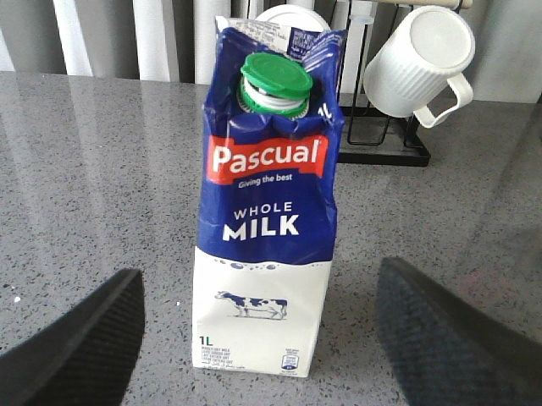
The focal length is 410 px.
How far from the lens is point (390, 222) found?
0.402 m

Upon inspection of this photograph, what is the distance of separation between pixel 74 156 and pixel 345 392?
0.361 m

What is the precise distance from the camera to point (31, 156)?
44.7 centimetres

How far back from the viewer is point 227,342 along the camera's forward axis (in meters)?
0.244

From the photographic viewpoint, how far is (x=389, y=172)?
18.68 inches

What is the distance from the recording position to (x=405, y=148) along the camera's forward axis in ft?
1.686

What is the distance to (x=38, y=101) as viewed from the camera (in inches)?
21.73

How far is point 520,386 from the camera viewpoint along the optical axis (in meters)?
0.060

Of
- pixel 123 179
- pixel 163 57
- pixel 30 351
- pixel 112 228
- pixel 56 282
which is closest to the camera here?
pixel 30 351

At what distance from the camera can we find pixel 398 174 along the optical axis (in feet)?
1.555

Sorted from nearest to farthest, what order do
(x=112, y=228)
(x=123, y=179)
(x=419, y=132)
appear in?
(x=112, y=228)
(x=123, y=179)
(x=419, y=132)

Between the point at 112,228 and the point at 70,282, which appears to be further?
the point at 112,228

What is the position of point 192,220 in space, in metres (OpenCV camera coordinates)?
(-0.072, 0.033, 0.382)

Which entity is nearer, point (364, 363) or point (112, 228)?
point (364, 363)

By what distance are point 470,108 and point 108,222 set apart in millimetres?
551

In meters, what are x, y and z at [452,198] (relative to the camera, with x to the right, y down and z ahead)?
(0.193, 0.015, 0.444)

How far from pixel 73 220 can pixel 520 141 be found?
1.839ft

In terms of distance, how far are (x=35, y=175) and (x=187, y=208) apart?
6.36 inches

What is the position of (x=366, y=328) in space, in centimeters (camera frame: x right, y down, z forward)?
(6.8, 10.4, 30.1)

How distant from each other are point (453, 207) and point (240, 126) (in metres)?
0.335

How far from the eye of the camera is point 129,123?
52.0cm

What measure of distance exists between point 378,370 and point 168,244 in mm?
191

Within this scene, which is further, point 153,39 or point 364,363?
point 153,39
